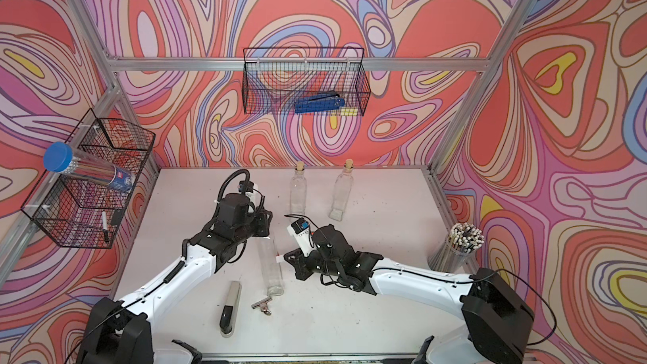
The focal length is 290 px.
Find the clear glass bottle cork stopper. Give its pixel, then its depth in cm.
(298, 178), 90.2 cm
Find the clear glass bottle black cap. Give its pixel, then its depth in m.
(265, 251), 0.830 m
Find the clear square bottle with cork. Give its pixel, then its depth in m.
(343, 190), 0.939 m
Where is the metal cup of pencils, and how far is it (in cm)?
(454, 253), 83.6 cm
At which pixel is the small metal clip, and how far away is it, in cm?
(262, 304), 85.8 cm
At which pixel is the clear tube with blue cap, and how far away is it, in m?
(60, 156), 0.633 m
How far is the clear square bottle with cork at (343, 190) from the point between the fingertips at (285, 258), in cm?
29.4
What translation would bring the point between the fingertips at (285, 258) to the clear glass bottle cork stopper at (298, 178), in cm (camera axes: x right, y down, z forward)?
4.1, -23.0, 7.7
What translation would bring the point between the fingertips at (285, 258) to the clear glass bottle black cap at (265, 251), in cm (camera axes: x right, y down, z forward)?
-5.5, -1.8, 0.4
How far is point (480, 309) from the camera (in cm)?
43.5
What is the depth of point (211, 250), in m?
0.577
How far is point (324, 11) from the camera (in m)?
0.829
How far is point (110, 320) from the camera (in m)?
0.455
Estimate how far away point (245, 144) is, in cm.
117.6
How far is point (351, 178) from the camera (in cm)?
92.8
